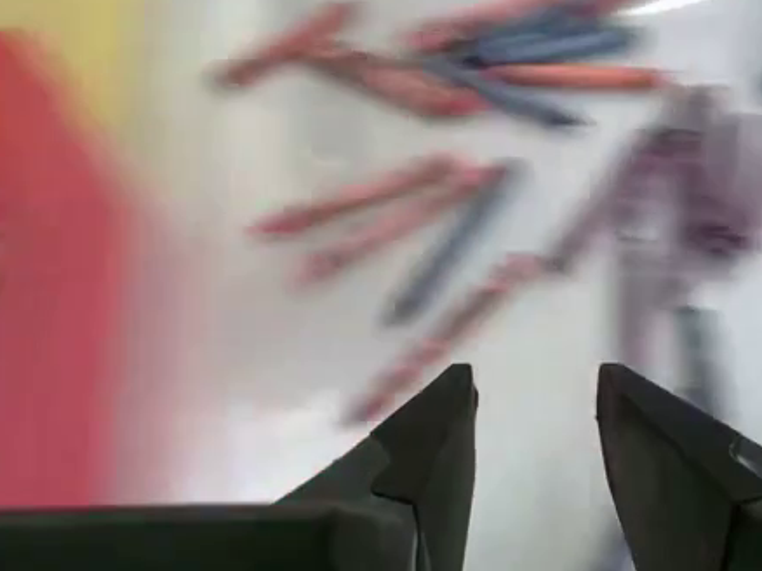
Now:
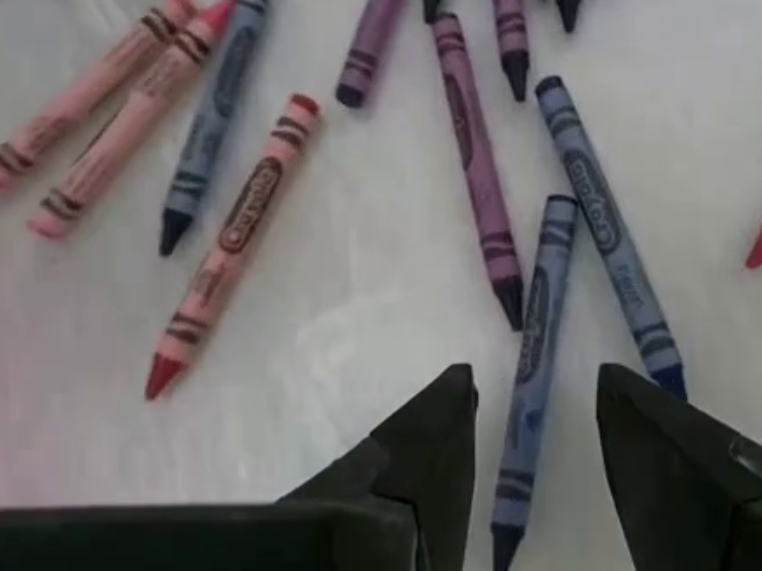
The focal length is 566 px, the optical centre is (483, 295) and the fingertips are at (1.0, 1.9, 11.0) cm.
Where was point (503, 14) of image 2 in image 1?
[670, 254]
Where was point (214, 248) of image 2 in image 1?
[426, 334]
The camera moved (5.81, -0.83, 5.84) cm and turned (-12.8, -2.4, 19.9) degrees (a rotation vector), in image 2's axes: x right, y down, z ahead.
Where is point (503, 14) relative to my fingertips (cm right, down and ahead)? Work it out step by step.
Same point in image 1: (670, 254)
Lens distortion: small
With the camera's turn undone = (670, 254) rotated by (12.8, 2.4, -19.9) degrees = (658, 52)
Disparity in x = 658 − 503 = 155 px
Pixels from centre = 658 − 483 = 175 px
Depth = (focal length × move right − pixels from centre × move ahead) / disparity = (566 × 5.81 − 175 × 5.84) / 155 = (3288.46 − 1022) / 155 = 2266.46 / 155 = 14.6 cm
Right of the camera = (x − centre x) × depth / focal length = (503 − 483) × 14.6 / 566 = 0.5 cm
Down from the camera = (y − centre y) × depth / focal length = (14 − 295) × 14.6 / 566 = -7.2 cm
From the fingertips = (right, down, depth) − fingertips = (0.5, -7.2, 14.6) − (1.0, 1.9, 11.0) = (-0.5, -9.1, 3.6) cm
If I closed now, would that point be between the fingertips? no
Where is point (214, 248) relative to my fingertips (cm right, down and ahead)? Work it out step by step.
Same point in image 1: (426, 334)
Lens distortion: small
With the camera's turn undone = (426, 334) rotated by (12.8, 2.4, -19.9) degrees = (444, 223)
Disparity in x = 444 − 214 = 230 px
Pixels from centre = 444 − 483 = -39 px
Depth = (focal length × move right − pixels from centre × move ahead) / disparity = (566 × 5.81 − (-39) × 5.84) / 230 = (3288.46 − (-227.76)) / 230 = 3516.22 / 230 = 15.3 cm
Right of the camera = (x − centre x) × depth / focal length = (214 − 483) × 15.3 / 566 = -7.3 cm
Down from the camera = (y − centre y) × depth / focal length = (248 − 295) × 15.3 / 566 = -1.3 cm
From the fingertips = (right, down, depth) − fingertips = (-7.3, -1.3, 15.3) − (1.0, 1.9, 11.0) = (-8.3, -3.2, 4.3) cm
If I closed now, would that point be between the fingertips? no
